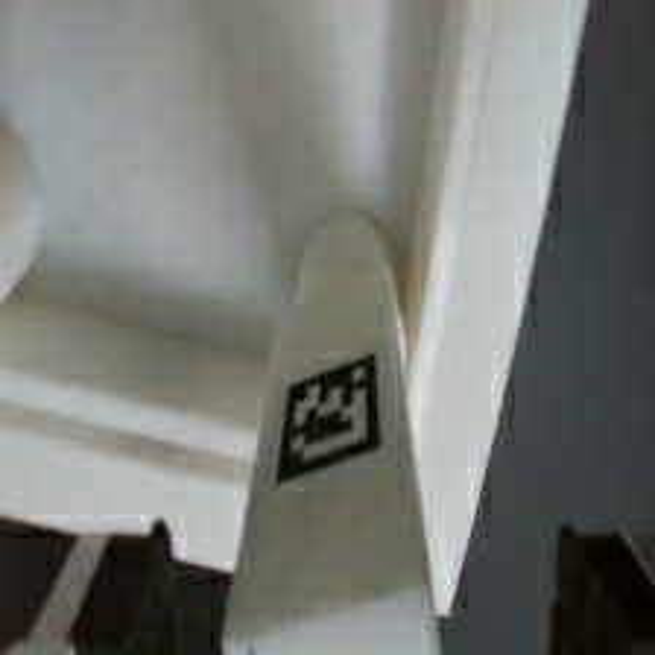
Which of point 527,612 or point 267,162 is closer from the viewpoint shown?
point 267,162

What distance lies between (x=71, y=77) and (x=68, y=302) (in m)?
0.04

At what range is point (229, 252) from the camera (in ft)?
0.50

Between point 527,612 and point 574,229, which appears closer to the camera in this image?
point 574,229

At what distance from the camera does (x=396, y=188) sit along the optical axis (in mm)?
149

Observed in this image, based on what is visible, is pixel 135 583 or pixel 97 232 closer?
pixel 135 583

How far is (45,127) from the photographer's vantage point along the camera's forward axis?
143 mm

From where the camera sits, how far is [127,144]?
14.5 centimetres

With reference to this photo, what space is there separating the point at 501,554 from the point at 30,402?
0.18 metres

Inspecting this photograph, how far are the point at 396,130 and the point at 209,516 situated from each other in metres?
0.09

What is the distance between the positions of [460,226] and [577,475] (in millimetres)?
95

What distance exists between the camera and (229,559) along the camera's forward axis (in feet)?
0.51

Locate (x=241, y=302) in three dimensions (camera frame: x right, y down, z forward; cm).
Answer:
(-3.1, -0.4, 15.8)

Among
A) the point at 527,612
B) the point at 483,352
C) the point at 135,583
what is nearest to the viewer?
the point at 135,583

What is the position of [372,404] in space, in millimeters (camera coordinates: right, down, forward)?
(8, 9, 93)

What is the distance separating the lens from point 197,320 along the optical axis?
159 mm

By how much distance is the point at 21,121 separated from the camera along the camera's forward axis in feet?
0.47

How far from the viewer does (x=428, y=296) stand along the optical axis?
13.1 centimetres

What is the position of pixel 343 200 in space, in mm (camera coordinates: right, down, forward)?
(4, -22, 149)

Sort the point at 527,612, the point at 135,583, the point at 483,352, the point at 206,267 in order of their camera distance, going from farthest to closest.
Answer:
the point at 527,612
the point at 206,267
the point at 483,352
the point at 135,583

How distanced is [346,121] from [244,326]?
0.05m

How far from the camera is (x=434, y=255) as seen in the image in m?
0.13

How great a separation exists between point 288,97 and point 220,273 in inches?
1.59
